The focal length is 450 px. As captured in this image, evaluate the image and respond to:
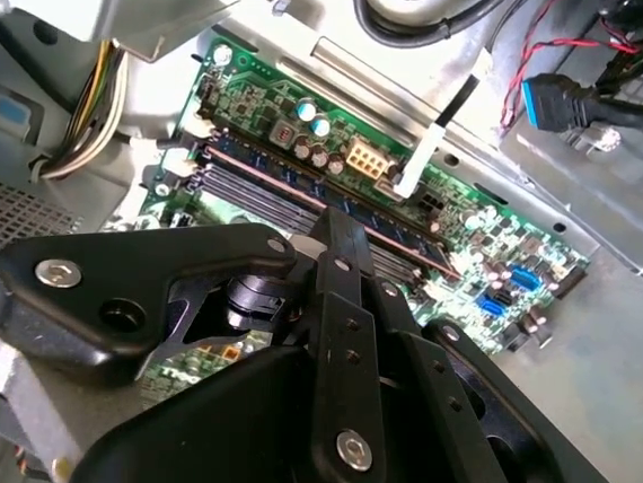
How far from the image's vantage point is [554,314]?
279 mm

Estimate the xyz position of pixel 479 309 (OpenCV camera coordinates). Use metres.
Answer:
(0.100, 0.043, 0.282)

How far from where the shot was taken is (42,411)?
0.061 meters

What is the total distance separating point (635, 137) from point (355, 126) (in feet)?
0.371

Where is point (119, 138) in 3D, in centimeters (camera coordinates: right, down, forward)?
(-9.7, -4.9, 21.3)

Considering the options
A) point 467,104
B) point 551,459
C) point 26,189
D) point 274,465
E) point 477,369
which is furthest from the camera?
point 467,104

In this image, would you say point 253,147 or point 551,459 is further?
point 253,147

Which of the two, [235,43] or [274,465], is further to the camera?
[235,43]

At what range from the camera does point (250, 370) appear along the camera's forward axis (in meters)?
0.077

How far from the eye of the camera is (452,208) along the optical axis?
0.243 m

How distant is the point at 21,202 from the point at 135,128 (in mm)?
62

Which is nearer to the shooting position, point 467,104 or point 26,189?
point 26,189

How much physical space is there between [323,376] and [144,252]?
4.1 cm

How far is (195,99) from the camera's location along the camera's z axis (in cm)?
20.3

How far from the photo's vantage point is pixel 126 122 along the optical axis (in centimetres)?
21.7

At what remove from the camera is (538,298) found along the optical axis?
0.281m

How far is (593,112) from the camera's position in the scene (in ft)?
0.549

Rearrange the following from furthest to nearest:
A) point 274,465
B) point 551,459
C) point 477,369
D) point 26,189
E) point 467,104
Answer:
point 467,104 → point 26,189 → point 477,369 → point 551,459 → point 274,465

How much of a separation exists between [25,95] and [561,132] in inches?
9.49

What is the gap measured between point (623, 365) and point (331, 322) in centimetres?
21.6

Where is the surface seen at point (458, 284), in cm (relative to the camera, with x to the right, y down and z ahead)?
(8.3, 2.6, 27.0)

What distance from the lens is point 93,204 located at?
208 mm

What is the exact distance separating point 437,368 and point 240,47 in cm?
16.3
